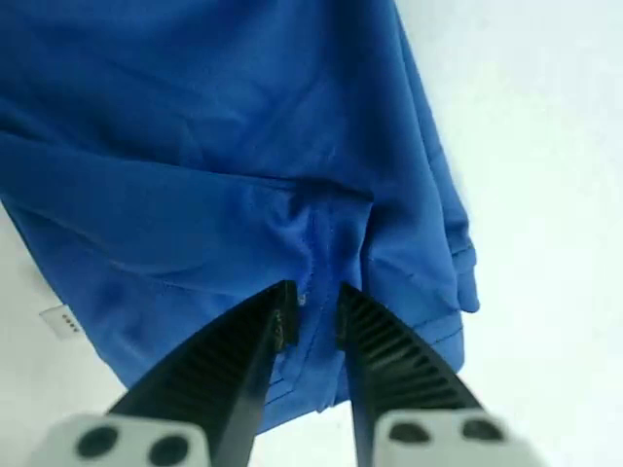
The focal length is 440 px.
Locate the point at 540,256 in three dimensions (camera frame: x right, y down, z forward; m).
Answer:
(0.087, 0.009, 0.174)

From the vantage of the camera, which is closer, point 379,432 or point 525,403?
point 379,432

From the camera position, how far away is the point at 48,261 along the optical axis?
0.146 meters

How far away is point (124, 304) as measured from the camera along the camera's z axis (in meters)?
0.153

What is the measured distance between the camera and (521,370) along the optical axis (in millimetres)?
194

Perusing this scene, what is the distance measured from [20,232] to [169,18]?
0.083 meters

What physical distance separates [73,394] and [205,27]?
0.161 metres

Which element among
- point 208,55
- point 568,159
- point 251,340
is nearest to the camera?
point 251,340

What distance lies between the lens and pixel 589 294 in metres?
0.181

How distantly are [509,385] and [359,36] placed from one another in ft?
0.525

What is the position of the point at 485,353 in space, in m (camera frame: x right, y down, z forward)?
(0.071, 0.052, 0.190)

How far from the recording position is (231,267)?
147mm

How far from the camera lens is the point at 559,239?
0.171 m

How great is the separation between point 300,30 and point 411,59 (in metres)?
0.036

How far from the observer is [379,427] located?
0.076m

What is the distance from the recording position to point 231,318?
114 mm

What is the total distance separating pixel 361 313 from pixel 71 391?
0.146m

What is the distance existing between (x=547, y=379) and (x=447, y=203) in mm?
101

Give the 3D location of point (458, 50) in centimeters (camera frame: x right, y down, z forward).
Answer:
(4.5, -6.0, 14.4)

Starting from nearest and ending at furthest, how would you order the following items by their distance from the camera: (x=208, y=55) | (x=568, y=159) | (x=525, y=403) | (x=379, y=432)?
(x=379, y=432) < (x=208, y=55) < (x=568, y=159) < (x=525, y=403)

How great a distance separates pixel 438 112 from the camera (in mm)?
152

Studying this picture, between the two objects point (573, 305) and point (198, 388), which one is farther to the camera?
point (573, 305)

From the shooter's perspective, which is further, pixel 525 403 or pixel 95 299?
pixel 525 403
